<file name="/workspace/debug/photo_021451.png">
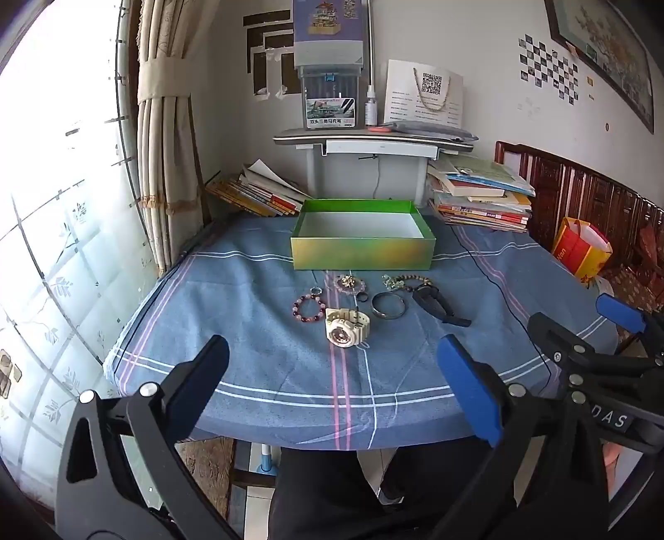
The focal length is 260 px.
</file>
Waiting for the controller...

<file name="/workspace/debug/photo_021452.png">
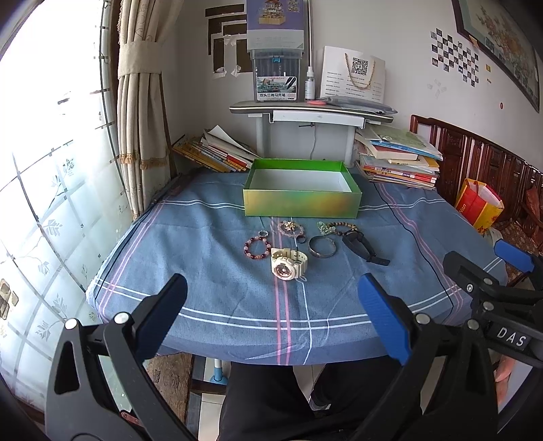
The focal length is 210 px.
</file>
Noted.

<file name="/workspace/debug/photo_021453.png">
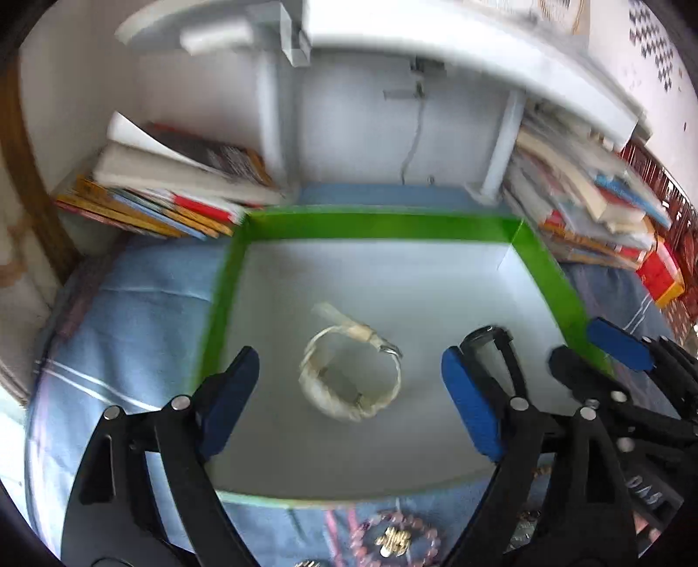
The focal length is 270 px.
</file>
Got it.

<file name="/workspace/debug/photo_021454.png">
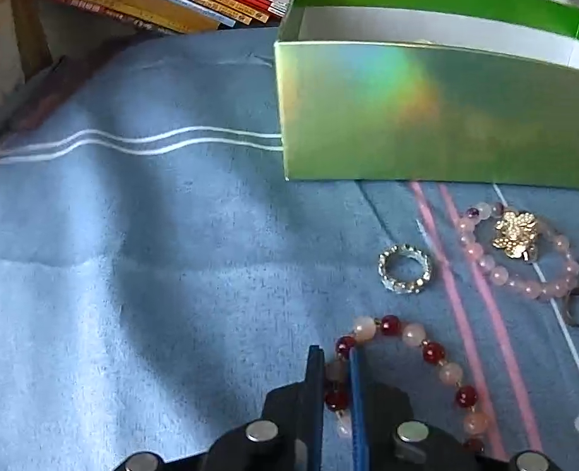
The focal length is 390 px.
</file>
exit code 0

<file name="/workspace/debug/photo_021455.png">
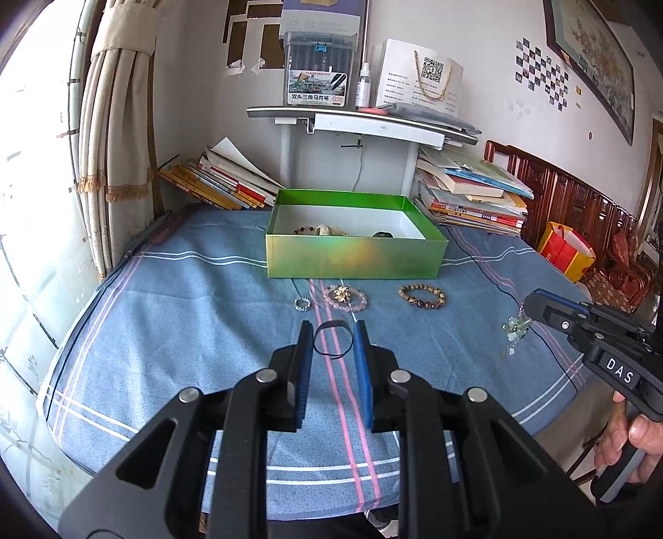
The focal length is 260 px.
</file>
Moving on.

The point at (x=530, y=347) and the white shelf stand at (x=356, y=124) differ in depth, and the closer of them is the point at (x=530, y=347).
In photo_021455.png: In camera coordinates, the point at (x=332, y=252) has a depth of 355 mm.
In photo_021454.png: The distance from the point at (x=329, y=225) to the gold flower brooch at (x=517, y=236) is 85 mm.
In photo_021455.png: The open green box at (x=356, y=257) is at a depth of 364 mm.
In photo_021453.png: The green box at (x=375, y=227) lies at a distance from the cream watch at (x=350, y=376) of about 126 mm.
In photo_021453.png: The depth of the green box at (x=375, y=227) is 230 mm.
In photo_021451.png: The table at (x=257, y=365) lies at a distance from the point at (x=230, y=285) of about 201 mm.
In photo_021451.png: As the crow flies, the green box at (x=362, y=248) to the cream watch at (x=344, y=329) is 185 mm.
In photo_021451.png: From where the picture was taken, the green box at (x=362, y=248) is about 469 mm away.
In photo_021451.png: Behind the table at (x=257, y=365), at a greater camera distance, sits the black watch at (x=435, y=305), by 91 mm.
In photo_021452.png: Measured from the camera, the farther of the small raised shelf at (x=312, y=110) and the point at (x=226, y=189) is the point at (x=226, y=189).
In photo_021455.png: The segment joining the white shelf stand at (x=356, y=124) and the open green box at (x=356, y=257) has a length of 225 mm.
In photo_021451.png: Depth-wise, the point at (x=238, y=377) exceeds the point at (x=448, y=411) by 47 mm.
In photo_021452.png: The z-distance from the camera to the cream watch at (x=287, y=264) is 328 mm.
